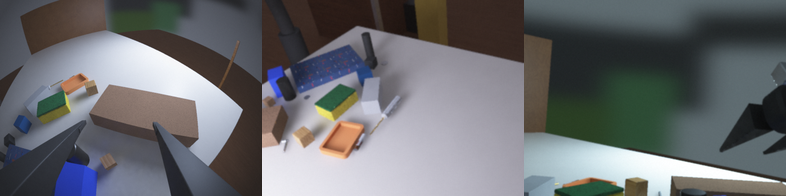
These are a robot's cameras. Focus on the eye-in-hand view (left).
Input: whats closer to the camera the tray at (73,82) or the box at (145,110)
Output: It looks like the box is nearer.
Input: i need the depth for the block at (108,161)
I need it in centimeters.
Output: 16.4 centimeters.
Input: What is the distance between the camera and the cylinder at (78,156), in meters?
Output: 0.143 meters, roughly.
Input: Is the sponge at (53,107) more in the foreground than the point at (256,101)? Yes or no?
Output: Yes
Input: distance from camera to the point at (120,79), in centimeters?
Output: It's 36.6 centimeters away.
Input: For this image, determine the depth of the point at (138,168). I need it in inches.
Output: Its depth is about 6.9 inches.
